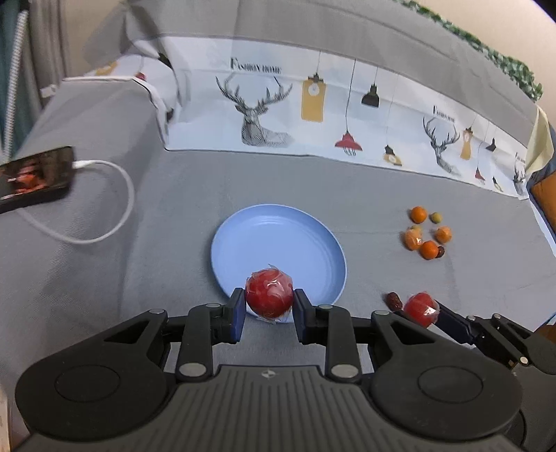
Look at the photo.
camera to the light blue plate at column 278, row 240 distance pls
Roughly is fine.
Approximately 40 centimetres
Which lies at the greater depth: the red wrapped fruit at column 269, row 294 or the spot at column 408, row 191?
The spot at column 408, row 191
The spot at column 93, row 136 and the dark dried fruit at column 394, row 301: distance? Roughly is fine.
Approximately 49 centimetres
Could you estimate how far the dark dried fruit at column 394, row 301 is from the camera? Roughly is fine.
Approximately 36 centimetres
Estimate how far the light blue plate at column 278, row 240 lies from the spot at column 130, row 200 in the physical scene. Roughly is fine.
Approximately 23 centimetres
So is the spot at column 357, row 245 further from the camera than 29 centimetres, would you say?
Yes
